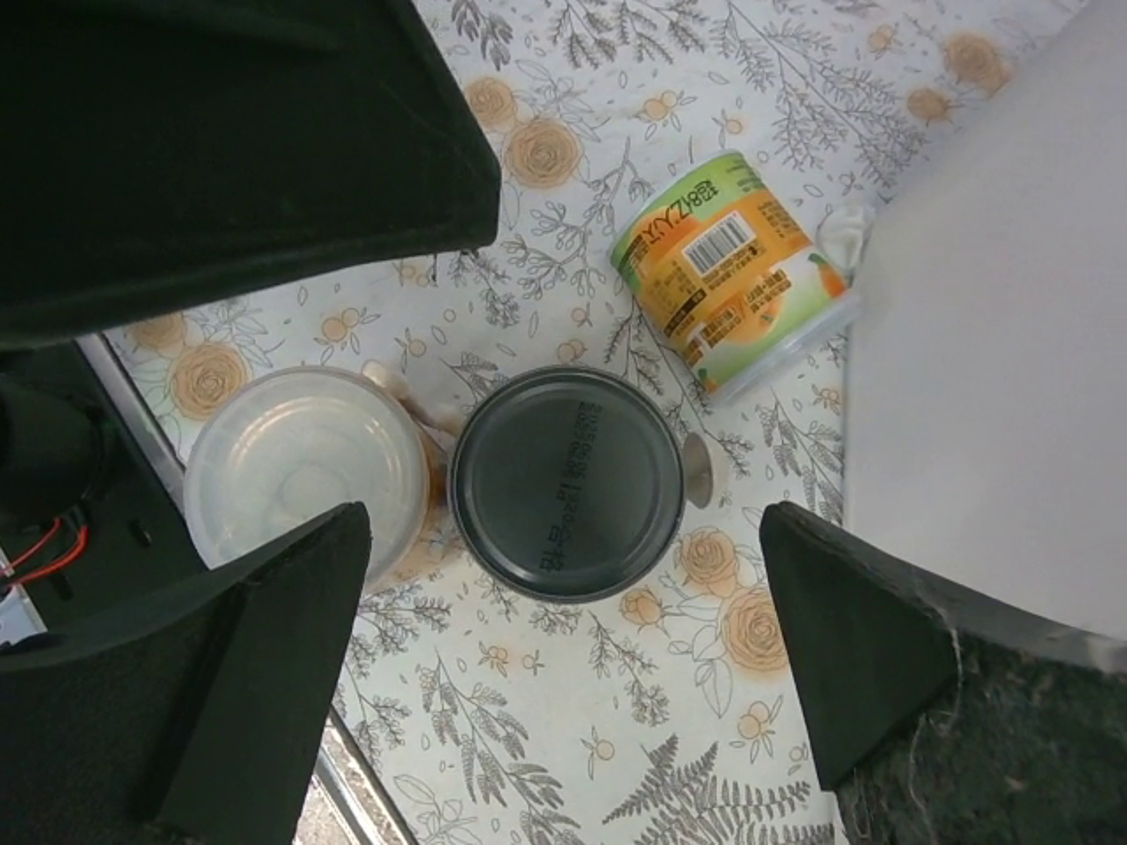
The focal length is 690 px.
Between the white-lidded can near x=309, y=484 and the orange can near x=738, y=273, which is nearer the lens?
the white-lidded can
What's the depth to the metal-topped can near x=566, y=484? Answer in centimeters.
18.8 cm
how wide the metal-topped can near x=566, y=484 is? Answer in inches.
2.5 in
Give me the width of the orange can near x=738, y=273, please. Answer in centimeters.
7.0 cm
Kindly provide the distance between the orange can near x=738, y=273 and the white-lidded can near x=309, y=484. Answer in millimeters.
179 mm
